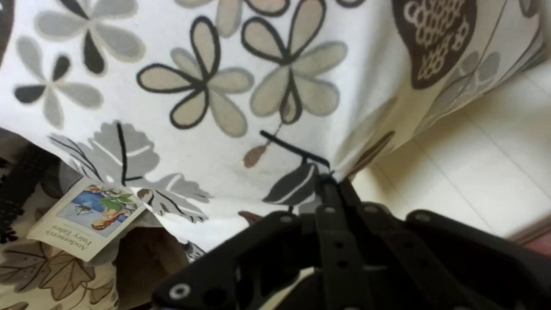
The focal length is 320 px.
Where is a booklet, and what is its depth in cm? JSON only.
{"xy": [91, 215], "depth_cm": 62.2}
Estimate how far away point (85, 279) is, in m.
0.694
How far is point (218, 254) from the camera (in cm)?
9.9
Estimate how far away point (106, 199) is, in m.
0.614
